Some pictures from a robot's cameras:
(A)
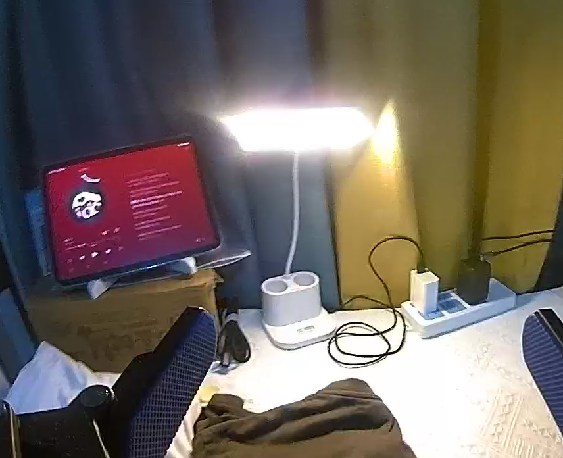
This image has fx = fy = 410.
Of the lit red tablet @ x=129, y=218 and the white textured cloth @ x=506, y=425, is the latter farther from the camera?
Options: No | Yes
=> No
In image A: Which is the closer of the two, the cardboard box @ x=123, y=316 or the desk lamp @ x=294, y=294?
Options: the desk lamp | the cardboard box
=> the cardboard box
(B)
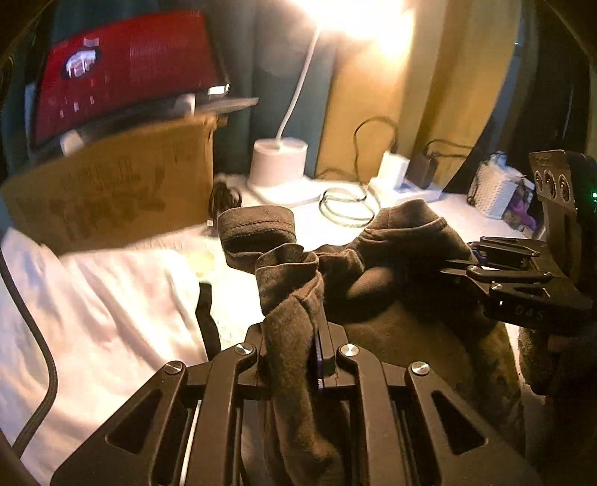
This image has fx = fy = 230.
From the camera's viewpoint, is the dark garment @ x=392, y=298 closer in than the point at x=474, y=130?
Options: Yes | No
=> Yes
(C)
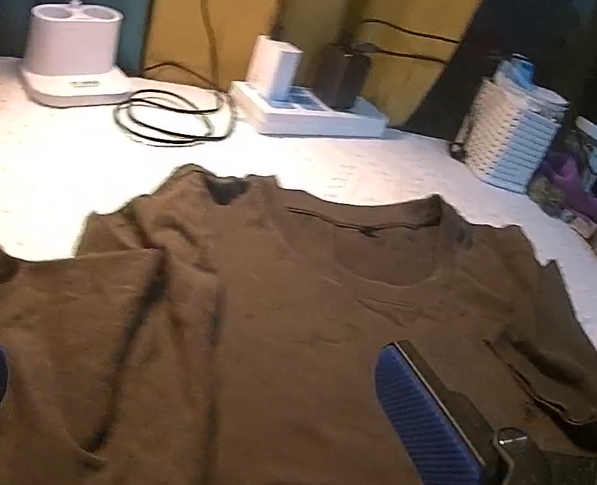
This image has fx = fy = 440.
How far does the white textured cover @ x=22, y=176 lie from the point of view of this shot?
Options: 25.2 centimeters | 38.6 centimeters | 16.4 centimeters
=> 25.2 centimeters
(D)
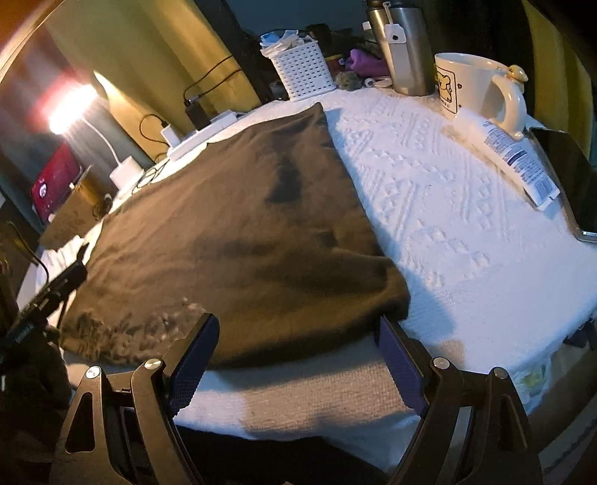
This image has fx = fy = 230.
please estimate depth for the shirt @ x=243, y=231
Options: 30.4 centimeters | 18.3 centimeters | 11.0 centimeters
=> 18.3 centimeters
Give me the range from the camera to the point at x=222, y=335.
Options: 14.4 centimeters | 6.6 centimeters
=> 14.4 centimeters
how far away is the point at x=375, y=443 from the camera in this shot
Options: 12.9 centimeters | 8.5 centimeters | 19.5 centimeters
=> 8.5 centimeters
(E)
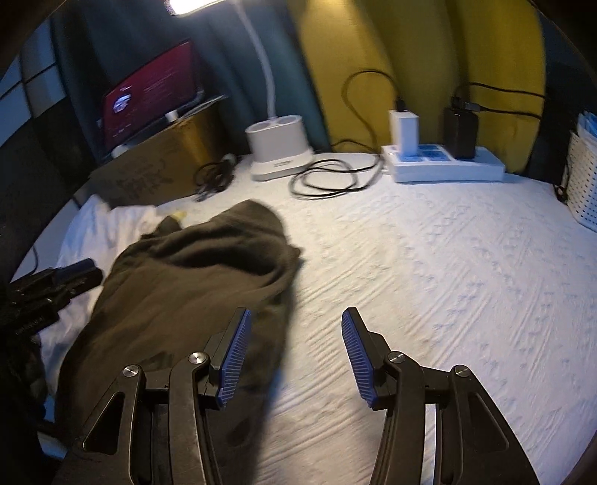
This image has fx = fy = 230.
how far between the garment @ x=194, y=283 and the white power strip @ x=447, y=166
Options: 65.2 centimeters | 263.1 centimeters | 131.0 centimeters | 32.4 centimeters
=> 32.4 centimeters
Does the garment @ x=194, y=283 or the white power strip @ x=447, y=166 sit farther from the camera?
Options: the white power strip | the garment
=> the white power strip
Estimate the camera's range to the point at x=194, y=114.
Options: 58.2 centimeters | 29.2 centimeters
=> 29.2 centimeters
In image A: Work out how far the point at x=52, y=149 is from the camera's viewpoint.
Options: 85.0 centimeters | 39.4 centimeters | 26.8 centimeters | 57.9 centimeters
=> 57.9 centimeters
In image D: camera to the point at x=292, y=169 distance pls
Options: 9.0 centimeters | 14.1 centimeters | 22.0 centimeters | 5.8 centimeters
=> 22.0 centimeters
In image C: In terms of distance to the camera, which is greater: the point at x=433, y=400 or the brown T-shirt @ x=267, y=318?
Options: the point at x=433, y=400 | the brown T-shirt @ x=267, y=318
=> the brown T-shirt @ x=267, y=318
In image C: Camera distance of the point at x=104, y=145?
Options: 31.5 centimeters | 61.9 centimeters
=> 31.5 centimeters
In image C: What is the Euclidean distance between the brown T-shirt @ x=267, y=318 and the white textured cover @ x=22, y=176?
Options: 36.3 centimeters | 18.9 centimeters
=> 18.9 centimeters
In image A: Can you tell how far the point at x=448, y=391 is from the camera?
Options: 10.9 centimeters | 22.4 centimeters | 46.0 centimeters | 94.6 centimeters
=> 46.0 centimeters
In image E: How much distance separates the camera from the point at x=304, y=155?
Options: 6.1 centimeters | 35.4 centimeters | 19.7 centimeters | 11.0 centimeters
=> 35.4 centimeters
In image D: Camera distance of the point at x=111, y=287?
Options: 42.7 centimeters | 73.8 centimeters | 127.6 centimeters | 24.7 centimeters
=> 24.7 centimeters
